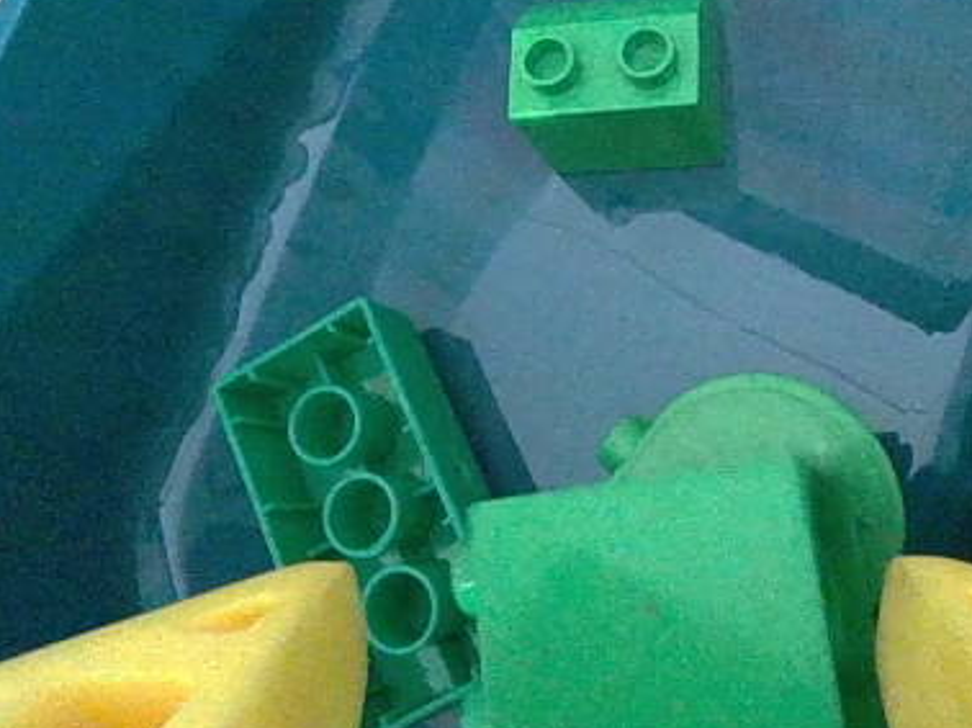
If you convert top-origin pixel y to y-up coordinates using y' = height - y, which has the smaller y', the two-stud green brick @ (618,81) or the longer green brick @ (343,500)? The longer green brick
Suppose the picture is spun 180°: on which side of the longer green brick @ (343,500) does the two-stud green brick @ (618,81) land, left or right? Left
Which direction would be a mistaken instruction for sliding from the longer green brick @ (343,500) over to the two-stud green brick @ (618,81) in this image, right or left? Left
